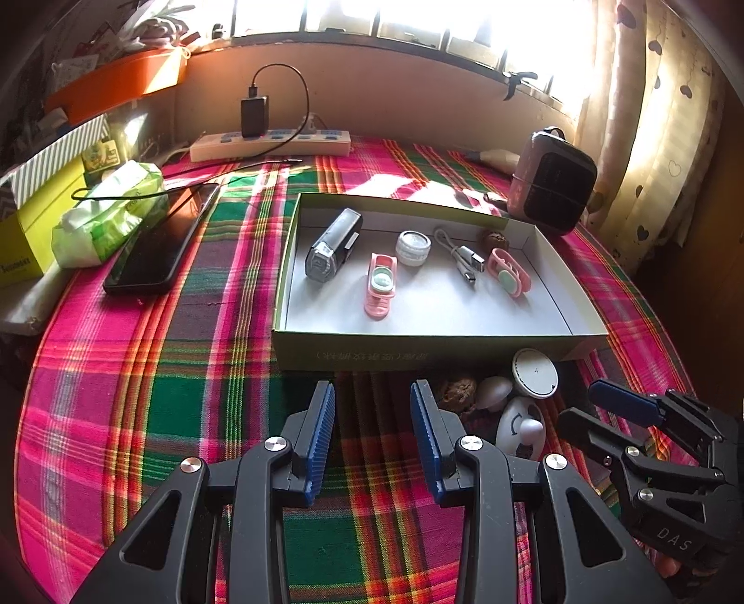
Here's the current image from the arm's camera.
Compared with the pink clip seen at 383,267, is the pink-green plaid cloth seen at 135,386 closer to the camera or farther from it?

Closer

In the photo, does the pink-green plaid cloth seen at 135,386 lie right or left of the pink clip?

Left

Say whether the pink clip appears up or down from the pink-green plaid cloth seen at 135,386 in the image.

Up

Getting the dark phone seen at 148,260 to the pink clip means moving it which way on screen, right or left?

Right

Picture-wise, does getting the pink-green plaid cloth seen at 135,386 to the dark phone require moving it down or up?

Up

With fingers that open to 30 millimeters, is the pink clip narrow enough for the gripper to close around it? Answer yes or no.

Yes

